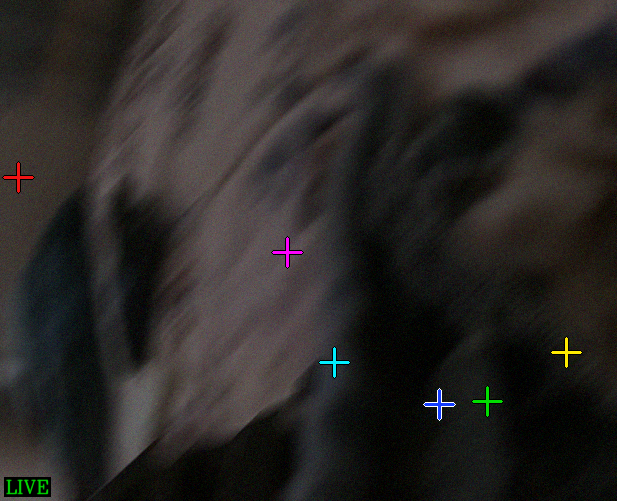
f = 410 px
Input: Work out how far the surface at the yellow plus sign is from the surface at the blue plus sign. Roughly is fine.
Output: Approximately 1 inch
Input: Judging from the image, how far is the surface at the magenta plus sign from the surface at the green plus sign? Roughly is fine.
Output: Approximately 10 inches
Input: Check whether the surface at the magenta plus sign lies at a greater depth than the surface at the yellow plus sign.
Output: Yes
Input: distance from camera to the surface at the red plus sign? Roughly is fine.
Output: Approximately 59 inches
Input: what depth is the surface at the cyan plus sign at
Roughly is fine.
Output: Approximately 3 inches
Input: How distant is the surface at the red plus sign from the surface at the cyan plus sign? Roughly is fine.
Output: Approximately 80 inches
